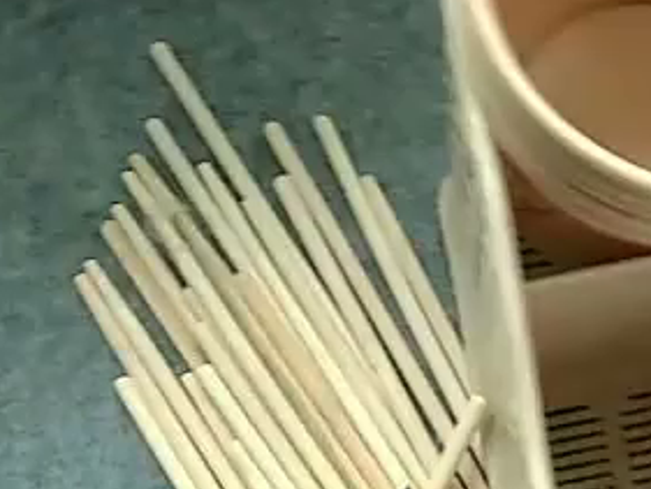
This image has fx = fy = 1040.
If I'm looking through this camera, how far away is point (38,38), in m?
0.351 m

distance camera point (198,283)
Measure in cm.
31.5 cm

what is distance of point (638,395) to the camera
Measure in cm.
28.8 cm

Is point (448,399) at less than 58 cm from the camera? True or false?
true

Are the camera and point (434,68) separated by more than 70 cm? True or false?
false

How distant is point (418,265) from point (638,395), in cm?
7.6 cm

